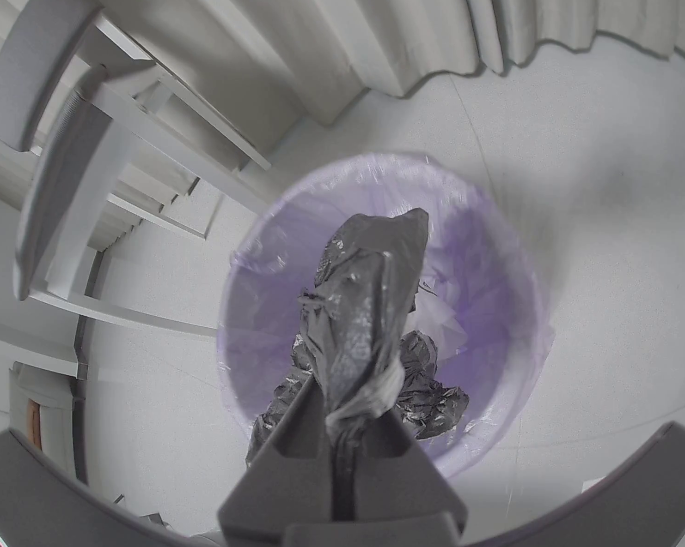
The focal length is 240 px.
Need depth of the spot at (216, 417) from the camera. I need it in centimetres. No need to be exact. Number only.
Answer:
49
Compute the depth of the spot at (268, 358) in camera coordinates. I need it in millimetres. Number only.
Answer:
203
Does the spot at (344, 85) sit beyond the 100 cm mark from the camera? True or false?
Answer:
False
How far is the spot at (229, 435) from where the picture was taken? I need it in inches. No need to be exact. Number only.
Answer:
18
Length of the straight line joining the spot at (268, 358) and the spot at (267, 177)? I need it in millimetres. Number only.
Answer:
580
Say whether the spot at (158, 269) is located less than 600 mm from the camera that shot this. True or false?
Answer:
False
